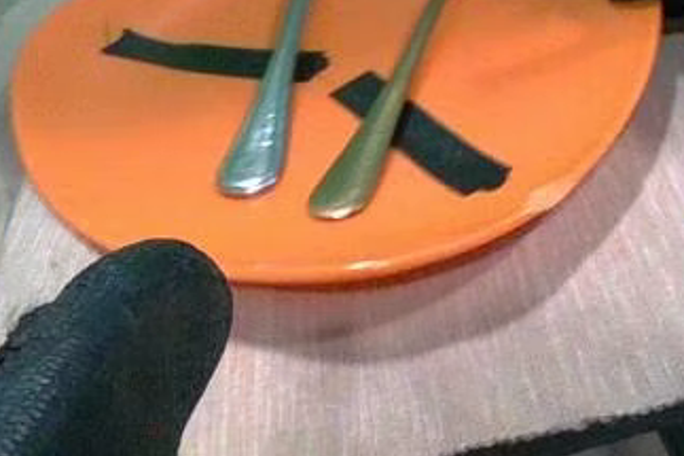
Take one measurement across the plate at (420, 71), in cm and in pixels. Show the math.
Physical size: about 19.8 cm
Endpoints: (32, 183), (657, 4)
Size in the image = sqrt((657 - 32)^2 + (183 - 4)^2) = 650 px
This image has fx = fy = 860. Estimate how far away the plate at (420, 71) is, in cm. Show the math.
Distance = focal length * physical size / size in the image = 860 * 19.8 / 650 = 26.2 cm
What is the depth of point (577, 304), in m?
0.208
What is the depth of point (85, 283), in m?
0.084
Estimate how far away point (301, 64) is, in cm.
29.4
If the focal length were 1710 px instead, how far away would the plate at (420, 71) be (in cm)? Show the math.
Distance = focal length * physical size / size in the image = 1710 * 19.8 / 650 = 52.1 cm
